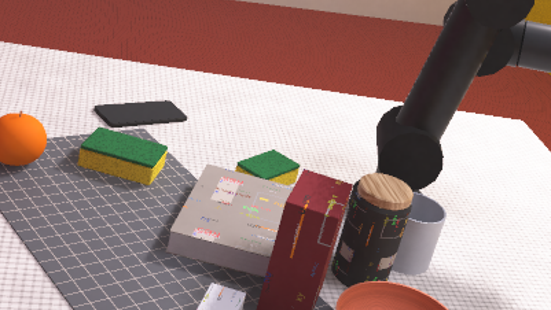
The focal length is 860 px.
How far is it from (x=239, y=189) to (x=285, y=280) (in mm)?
252

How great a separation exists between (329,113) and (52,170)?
607 millimetres

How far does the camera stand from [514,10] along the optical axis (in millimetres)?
1191

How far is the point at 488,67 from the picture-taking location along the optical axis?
130.7 centimetres

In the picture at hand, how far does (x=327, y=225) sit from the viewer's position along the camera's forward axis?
104.1 cm

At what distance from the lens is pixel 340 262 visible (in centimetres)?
120.4

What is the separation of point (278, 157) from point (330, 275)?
277 millimetres

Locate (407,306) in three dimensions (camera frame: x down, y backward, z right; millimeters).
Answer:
(203, -1146, 176)

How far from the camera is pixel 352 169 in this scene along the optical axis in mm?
1533

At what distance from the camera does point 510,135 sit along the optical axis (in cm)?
185.0

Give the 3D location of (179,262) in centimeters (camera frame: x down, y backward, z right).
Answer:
(14.2, -117.6, -12.4)

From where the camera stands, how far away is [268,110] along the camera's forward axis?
1.677m

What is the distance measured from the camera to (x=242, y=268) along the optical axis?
46.62 inches

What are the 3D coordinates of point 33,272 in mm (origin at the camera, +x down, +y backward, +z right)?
(141, -1104, -288)

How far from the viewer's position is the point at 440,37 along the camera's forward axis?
1.268 metres
